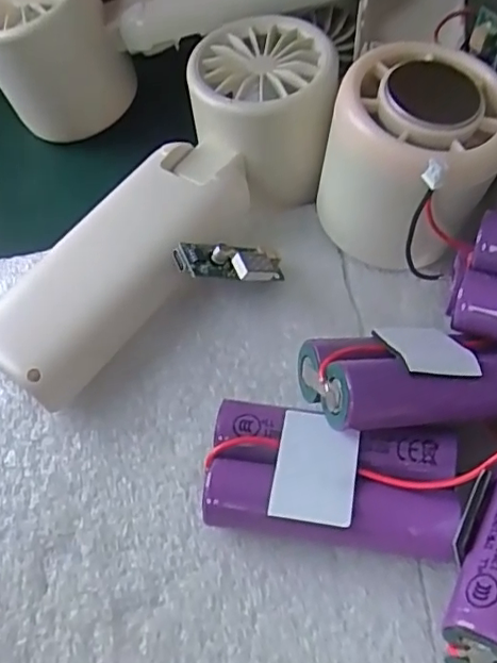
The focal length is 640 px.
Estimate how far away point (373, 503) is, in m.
0.160
